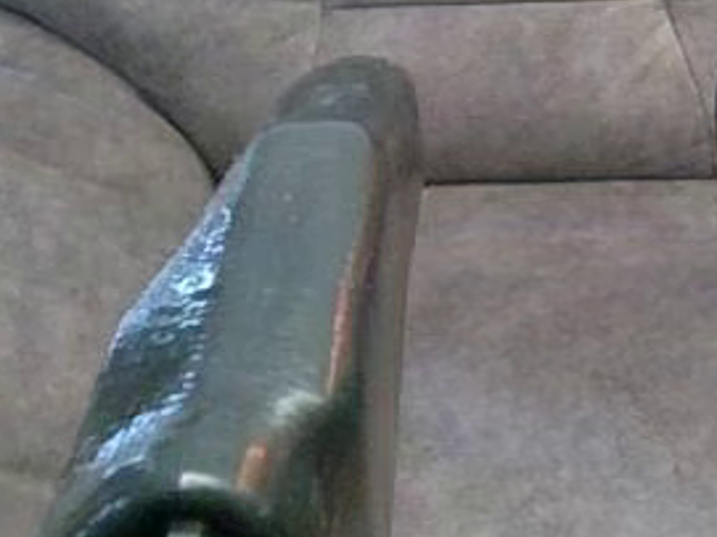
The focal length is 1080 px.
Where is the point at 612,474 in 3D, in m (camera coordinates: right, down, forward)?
(0.117, 0.093, 0.499)

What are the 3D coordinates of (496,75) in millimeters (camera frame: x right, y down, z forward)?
(90, -128, 687)

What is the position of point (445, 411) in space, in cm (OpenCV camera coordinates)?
(4.4, 6.9, 54.3)

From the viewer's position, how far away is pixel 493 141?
2.308 ft

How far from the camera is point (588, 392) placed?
0.541 meters

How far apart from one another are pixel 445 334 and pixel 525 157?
17.4 cm

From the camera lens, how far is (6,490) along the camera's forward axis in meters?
0.494

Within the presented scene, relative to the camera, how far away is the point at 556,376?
1.811ft

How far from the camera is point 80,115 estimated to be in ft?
2.218

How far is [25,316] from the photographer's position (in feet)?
1.807

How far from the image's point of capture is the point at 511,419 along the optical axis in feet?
1.747

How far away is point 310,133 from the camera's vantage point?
7.4 centimetres

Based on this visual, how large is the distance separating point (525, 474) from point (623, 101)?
291 millimetres

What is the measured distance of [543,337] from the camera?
57.8 cm

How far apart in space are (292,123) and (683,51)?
65.9cm

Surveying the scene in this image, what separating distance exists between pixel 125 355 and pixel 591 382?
1.652ft
